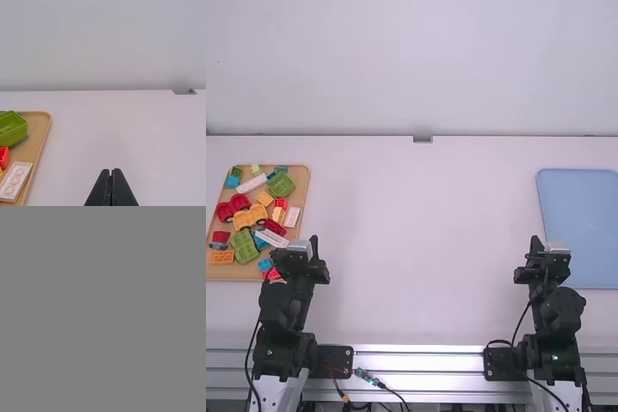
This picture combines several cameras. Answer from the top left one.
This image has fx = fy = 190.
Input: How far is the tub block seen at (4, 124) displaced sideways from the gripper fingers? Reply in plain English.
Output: The sideways correction needed to align the end effector with the tub block seen at (4, 124) is 210 millimeters to the left.
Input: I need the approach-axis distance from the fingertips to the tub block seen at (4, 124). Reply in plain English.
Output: Along where the gripper points, the separation between its tips and the tub block seen at (4, 124) is 261 millimeters.
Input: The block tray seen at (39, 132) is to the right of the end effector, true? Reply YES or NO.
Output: NO
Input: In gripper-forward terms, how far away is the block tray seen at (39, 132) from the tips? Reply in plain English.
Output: The forward offset of the block tray seen at (39, 132) from the gripper's fingertips along the tool axis is 266 millimeters.
